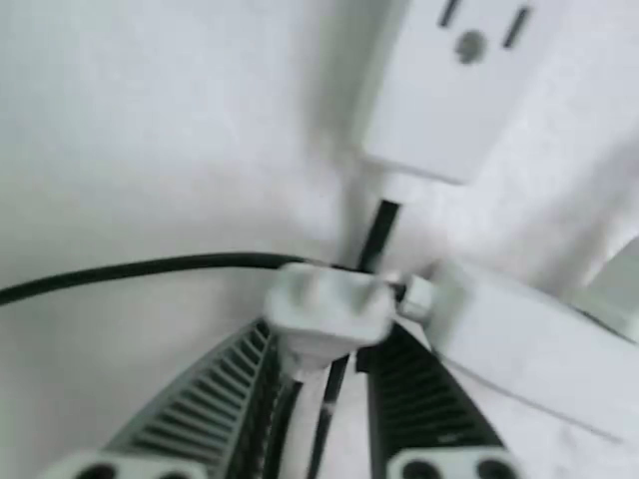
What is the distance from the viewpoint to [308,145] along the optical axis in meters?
0.117

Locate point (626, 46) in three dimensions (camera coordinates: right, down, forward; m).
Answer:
(0.073, -0.043, 0.104)

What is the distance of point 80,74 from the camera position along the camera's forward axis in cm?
10.8

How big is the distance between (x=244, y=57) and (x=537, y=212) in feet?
0.282

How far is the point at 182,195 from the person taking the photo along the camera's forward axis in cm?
12.3

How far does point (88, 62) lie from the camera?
10.7 centimetres

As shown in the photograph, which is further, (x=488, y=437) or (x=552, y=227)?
(x=552, y=227)

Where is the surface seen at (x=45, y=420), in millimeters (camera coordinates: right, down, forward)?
(-91, 64, 157)

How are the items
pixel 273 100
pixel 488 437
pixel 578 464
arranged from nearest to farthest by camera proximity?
pixel 488 437 < pixel 273 100 < pixel 578 464

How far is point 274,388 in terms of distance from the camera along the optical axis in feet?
0.361

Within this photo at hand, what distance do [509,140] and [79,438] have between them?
0.170m

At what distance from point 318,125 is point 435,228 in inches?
1.67

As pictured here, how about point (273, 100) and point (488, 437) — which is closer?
point (488, 437)

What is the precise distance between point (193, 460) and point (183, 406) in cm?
1.2

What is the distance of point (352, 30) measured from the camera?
0.105 metres

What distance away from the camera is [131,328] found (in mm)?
140

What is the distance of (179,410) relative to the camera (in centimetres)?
9.0

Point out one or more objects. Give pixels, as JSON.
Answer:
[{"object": "outlet", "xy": [449, 90]}, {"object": "white plug", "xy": [324, 304]}]
